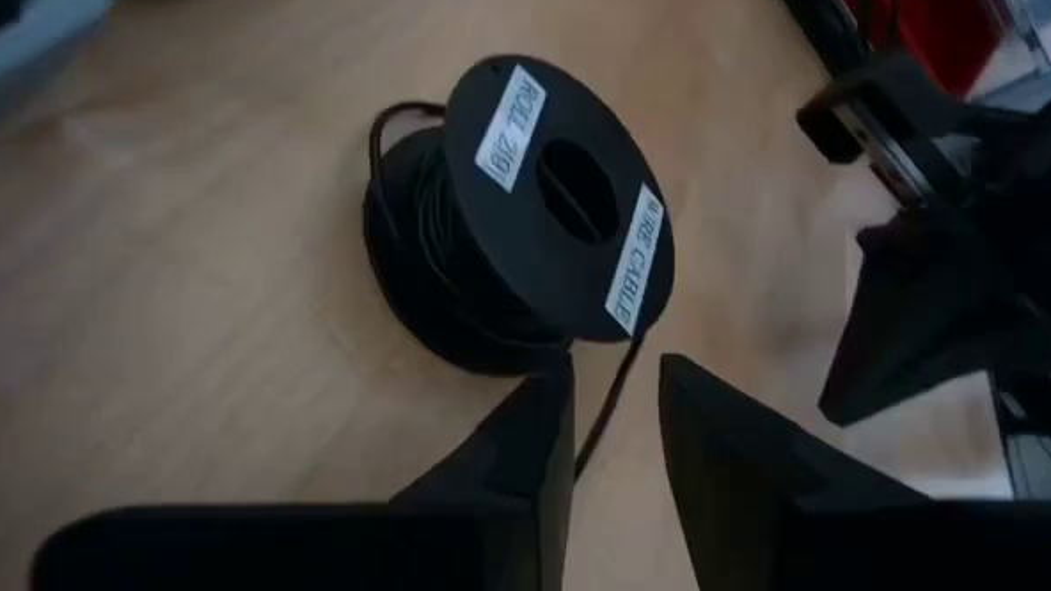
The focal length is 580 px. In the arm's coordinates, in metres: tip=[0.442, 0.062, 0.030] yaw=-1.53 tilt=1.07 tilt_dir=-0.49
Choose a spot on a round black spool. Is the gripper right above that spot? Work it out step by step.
Round black spool: pixel (497, 343)
Where the gripper would land: (537, 404)
Offset right in the image ≈ -0.014 m
Offset up in the image ≈ 0.009 m
Image right, in the arm's axes = (cos(yaw), sin(yaw)) = (cos(-1.53), sin(-1.53)) = (0.041, -0.999)
Image up, in the arm's axes = (-sin(yaw), cos(yaw)) = (0.999, 0.041)
Move = offset right × image right + offset up × image up = -0.014 × (0.041, -0.999) + 0.009 × (0.999, 0.041) = (0.008, 0.014) m
New position = tip + move = (0.442, 0.062) + (0.008, 0.014) = (0.450, 0.076) m
Distance to move = √(0.008² + 0.014²) = 0.016 m
Lined up (within 0.02 m)? 0.016 < 0.02, so yes
